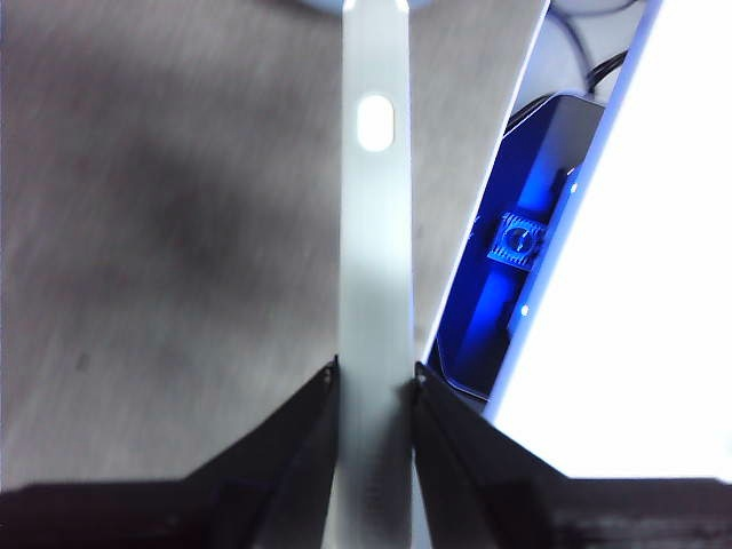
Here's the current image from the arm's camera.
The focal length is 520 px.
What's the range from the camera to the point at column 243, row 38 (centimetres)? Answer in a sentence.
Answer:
Measured from the camera, the point at column 243, row 38 is 24.4 centimetres away.
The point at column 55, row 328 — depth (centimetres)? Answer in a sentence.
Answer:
The estimated depth of the point at column 55, row 328 from the camera is 25.1 centimetres.
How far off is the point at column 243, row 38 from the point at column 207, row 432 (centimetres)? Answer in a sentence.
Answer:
distance from the point at column 207, row 432 to the point at column 243, row 38 is roughly 18.8 centimetres
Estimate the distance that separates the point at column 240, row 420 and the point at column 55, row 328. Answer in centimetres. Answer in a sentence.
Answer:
The direct distance between the point at column 240, row 420 and the point at column 55, row 328 works out to 9.9 centimetres.
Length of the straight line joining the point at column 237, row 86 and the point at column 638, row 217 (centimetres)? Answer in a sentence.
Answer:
Between the point at column 237, row 86 and the point at column 638, row 217, the distance is 20.0 centimetres.
